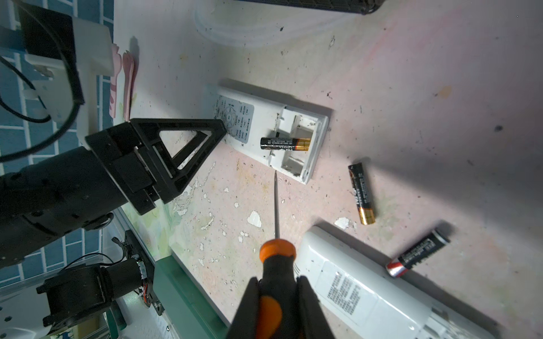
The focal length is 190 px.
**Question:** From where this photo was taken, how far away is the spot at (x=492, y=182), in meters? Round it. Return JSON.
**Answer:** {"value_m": 0.11}

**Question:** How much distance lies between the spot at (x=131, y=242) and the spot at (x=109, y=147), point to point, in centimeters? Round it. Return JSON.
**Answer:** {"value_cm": 41}

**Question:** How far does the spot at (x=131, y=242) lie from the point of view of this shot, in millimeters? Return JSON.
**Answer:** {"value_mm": 444}

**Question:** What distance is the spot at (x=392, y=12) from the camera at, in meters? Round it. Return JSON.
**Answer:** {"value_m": 0.13}

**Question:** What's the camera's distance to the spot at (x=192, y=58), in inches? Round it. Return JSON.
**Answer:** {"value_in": 10}

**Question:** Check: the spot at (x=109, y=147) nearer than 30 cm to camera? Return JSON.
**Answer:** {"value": true}

